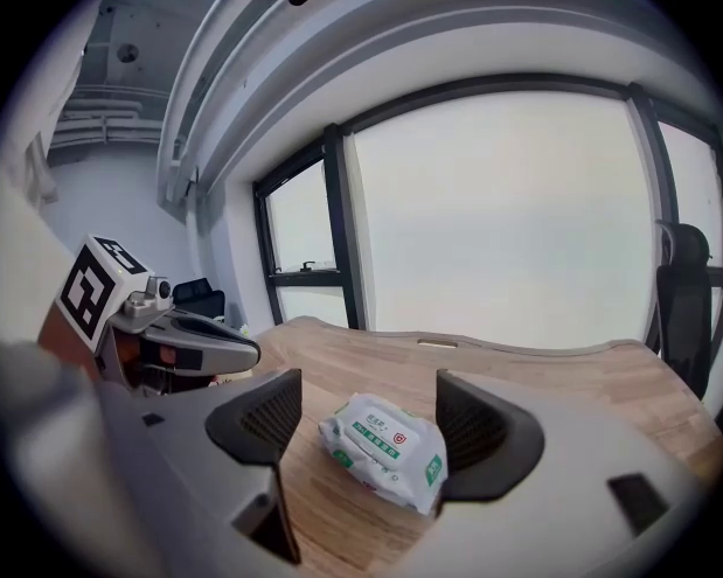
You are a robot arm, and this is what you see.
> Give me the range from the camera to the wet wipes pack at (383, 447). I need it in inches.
7.2 in
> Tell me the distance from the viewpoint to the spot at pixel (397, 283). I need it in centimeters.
91.9 cm
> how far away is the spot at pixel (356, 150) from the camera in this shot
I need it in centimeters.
83.2 cm
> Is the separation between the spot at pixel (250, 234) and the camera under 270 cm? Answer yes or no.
yes
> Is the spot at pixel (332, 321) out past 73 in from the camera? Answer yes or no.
no
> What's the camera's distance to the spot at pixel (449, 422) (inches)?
2.6 in
